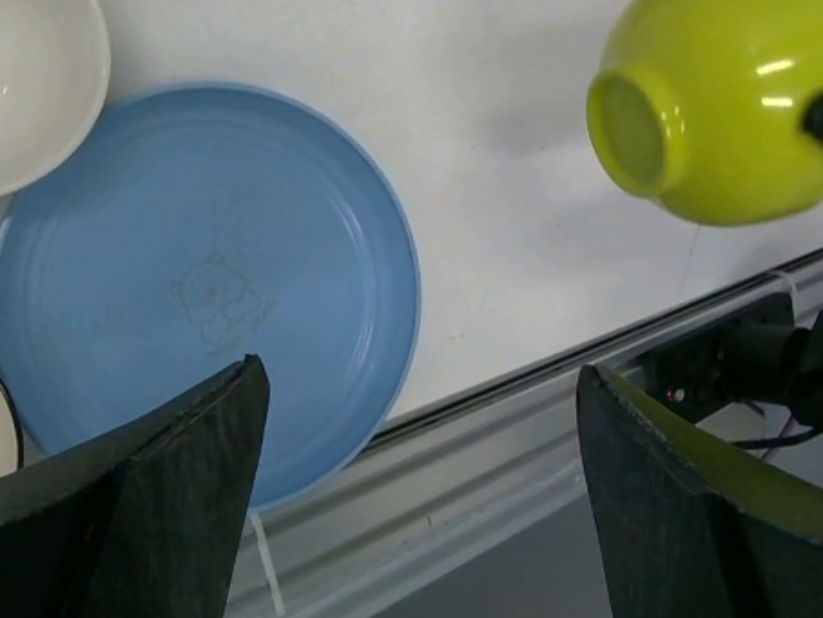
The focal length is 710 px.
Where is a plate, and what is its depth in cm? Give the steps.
Position in the image: (218, 227)
Edges: (1, 231), (415, 339)
Apparent span = √((415 − 1)² + (339 − 231)²) = 428 px
True span ≈ 19.8 cm
Depth = focal length × true span / apparent span = 710 × 19.8 / 428 = 32.8 cm
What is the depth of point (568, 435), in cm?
48.9
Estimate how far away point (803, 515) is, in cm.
7.1
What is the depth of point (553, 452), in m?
0.481
